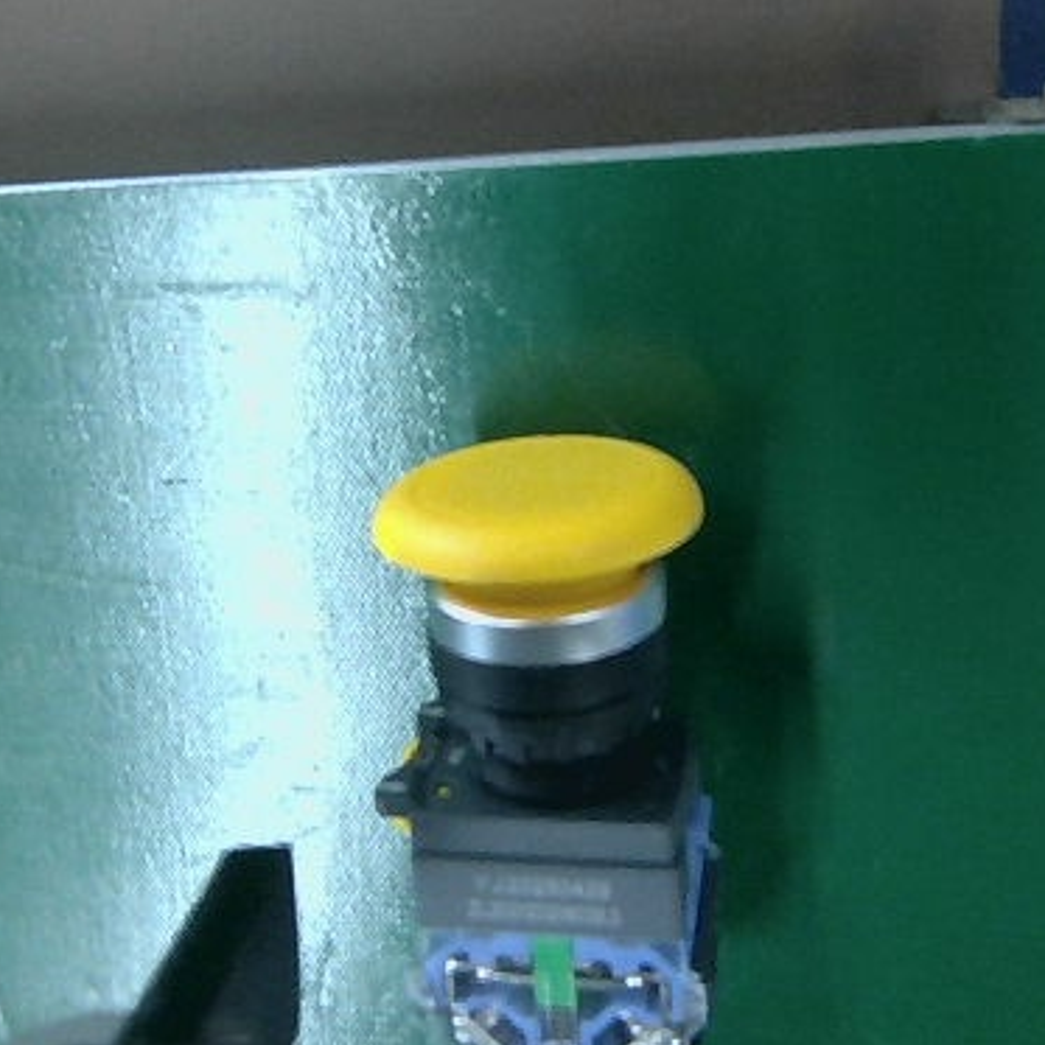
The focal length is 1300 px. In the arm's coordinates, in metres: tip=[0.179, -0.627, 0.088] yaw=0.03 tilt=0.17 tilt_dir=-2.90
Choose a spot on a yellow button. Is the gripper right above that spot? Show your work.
Yellow button: pixel (536, 528)
Spot straight below the gripper: (684, 869)
Gap right in the picture ≈ -0.015 m
Gap up in the picture ≈ 0.044 m
Picture right, in the arm's axes = (cos(yaw), sin(yaw)) = (cos(0.03), sin(0.03)) = (1.000, 0.030)
Picture up, in the arm's axes = (-sin(yaw), cos(yaw)) = (-0.030, 1.000)
Move = gap right × picture right + gap up × picture up = -0.015 × (1.000, 0.030) + 0.044 × (-0.030, 1.000) = (-0.016, 0.044) m
New position = tip + move = (0.179, -0.627) + (-0.016, 0.044) = (0.163, -0.583) m
Distance to move = √((-0.016)² + 0.044²) = 0.047 m
Lined up (within 0.02 m)? 0.047 ≥ 0.02, so no
